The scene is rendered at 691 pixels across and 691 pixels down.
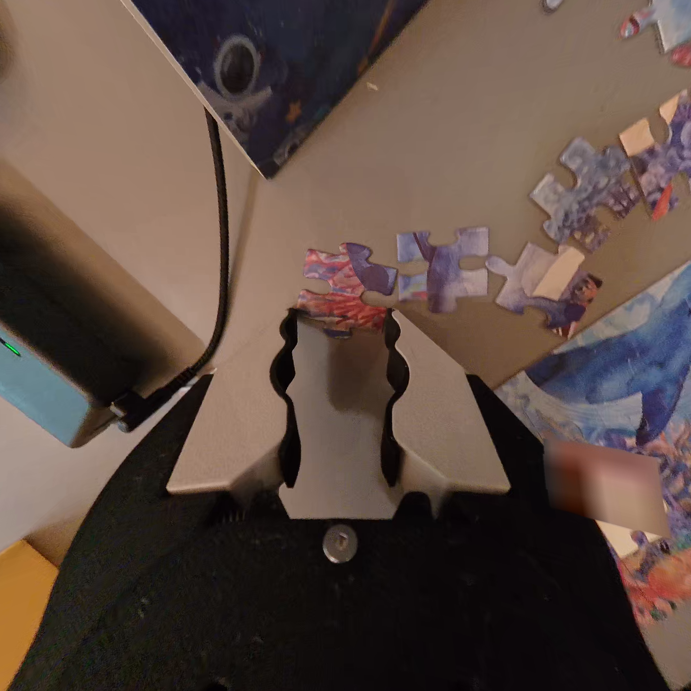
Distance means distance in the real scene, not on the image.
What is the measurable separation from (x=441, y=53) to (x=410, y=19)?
0.062 feet

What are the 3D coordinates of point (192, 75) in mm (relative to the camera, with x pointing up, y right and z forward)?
(76, -43, 81)

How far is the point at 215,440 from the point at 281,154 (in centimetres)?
12.6

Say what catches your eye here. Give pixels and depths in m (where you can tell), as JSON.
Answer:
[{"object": "black braided cable", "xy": [220, 209]}, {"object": "space-themed box", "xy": [284, 75], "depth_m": 0.103}, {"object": "desk", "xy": [430, 141], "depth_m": 0.138}]

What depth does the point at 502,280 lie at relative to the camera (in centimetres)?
15.2

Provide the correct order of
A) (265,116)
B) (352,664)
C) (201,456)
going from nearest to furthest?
(352,664) < (201,456) < (265,116)

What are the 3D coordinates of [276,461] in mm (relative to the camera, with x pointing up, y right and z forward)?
(-28, -16, 68)

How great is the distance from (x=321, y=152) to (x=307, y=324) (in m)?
0.083

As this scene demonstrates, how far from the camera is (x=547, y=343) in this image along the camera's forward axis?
6.30 inches

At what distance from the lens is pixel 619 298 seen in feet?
0.511

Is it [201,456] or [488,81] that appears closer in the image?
[201,456]

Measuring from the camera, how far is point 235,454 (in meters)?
0.069

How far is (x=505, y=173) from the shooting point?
0.465ft

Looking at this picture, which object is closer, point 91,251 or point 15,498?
point 91,251

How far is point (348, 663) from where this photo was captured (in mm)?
38

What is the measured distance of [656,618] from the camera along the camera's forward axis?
204 mm

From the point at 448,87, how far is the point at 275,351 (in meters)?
0.144

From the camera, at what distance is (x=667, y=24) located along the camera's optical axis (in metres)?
0.129
